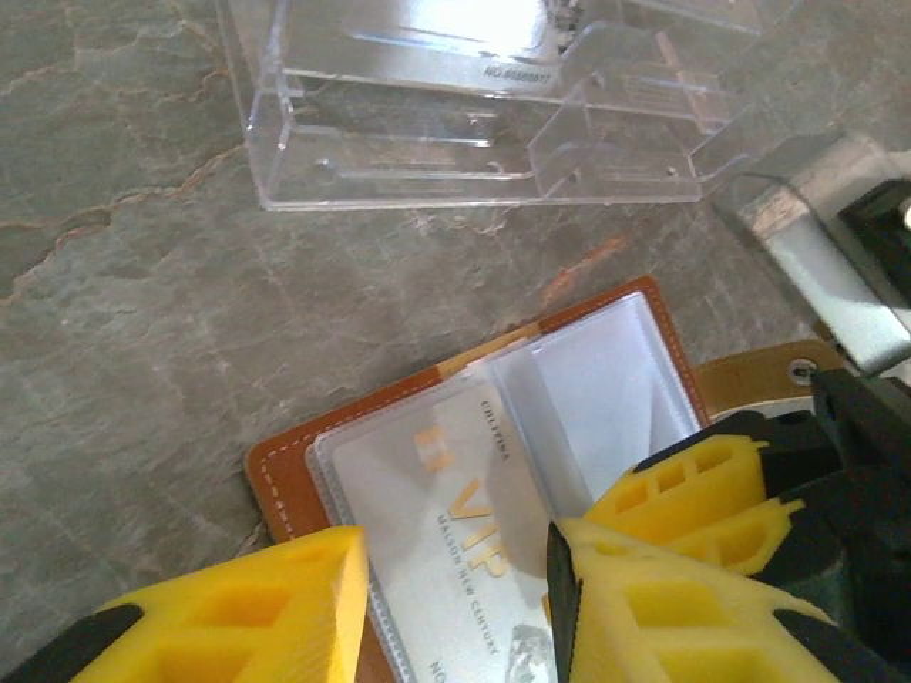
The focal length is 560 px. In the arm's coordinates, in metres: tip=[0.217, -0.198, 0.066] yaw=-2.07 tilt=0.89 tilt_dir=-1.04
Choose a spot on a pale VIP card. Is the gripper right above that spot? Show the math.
Pale VIP card: at (434, 480)
Where the gripper would land: (337, 535)
Offset right in the image ~ 0.024 m
Offset up in the image ~ 0.014 m
Image right, in the arm's axes = (cos(yaw), sin(yaw)) = (cos(-2.07), sin(-2.07)) = (-0.479, -0.878)
Image up, in the arm's axes = (-sin(yaw), cos(yaw)) = (0.878, -0.479)
Move = offset right * image right + offset up * image up = 0.024 * (-0.479, -0.878) + 0.014 * (0.878, -0.479) = (0.001, -0.028) m
Goal = tip + move = (0.217, -0.198) + (0.001, -0.028) = (0.218, -0.226) m
Distance to move = sqrt(0.001**2 + (-0.028)**2) = 0.028 m
Lined up (within 0.02 m)? 0.028 >= 0.02, so no
